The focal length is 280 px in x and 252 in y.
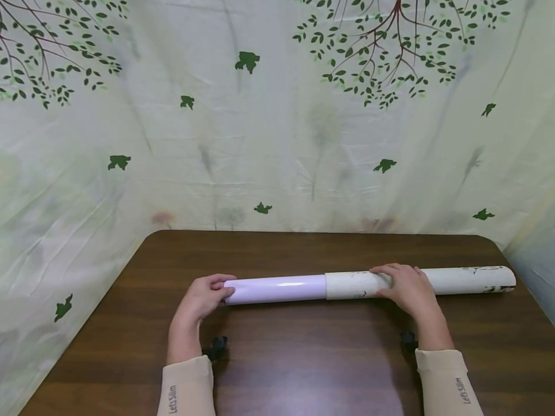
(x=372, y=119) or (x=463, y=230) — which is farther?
(x=463, y=230)

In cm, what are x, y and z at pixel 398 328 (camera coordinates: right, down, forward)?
(25.4, 28.0, 55.2)

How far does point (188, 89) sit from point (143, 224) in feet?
1.449

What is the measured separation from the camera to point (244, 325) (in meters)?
0.590

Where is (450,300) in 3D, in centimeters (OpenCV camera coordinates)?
(39.9, 23.7, 59.4)

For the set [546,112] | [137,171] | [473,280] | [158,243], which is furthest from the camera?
[158,243]

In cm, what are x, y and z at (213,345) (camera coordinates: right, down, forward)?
(-11.4, 27.8, 52.5)

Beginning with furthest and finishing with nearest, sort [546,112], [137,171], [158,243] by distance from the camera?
[158,243]
[137,171]
[546,112]

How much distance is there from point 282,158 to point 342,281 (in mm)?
341

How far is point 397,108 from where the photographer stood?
1.735 ft

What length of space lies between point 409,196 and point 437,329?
1.226ft

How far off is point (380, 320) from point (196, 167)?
0.570 metres

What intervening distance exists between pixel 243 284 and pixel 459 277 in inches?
18.72

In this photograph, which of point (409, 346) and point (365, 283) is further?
point (365, 283)

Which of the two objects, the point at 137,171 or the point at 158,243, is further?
the point at 158,243

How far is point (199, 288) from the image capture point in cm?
55.1

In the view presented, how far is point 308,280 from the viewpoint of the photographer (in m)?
0.601

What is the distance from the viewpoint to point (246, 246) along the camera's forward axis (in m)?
0.812

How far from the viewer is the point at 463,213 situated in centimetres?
70.3

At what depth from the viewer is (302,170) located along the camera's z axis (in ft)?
2.196

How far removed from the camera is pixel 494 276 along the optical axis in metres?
0.562

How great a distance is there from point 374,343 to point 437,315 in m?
0.151

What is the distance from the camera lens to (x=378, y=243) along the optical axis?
0.782 metres
